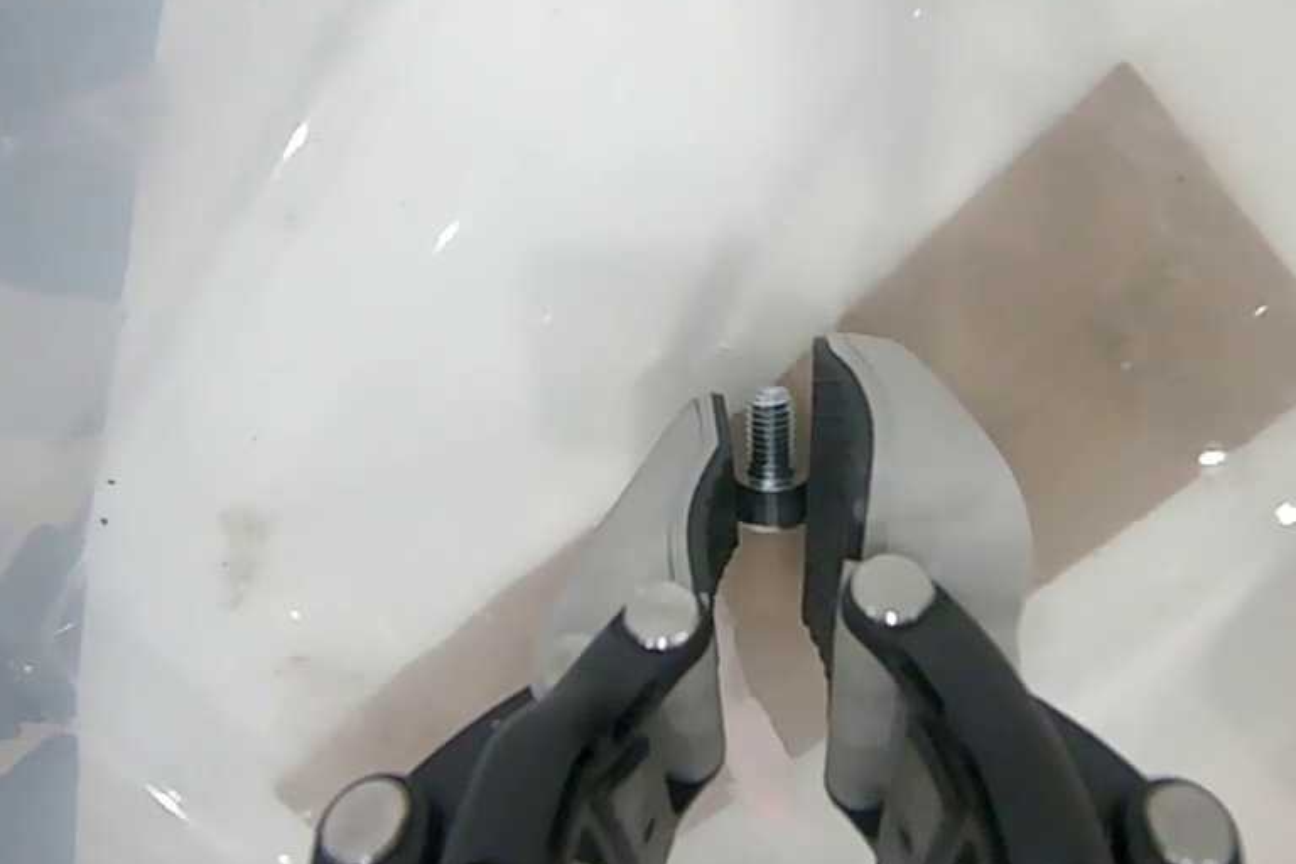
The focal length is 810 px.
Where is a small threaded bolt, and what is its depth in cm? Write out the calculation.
Location: (768, 498)
Endpoints: (771, 387), (771, 529)
Size in pixels = 529 - 387 = 142 px
Physical size ≈ 2.1 cm
Distance = focal length × physical size / size in pixels = 810 × 2.1 / 142 = 12.0 cm
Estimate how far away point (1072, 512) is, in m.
0.13
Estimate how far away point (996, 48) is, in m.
0.11
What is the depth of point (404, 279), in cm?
13.0
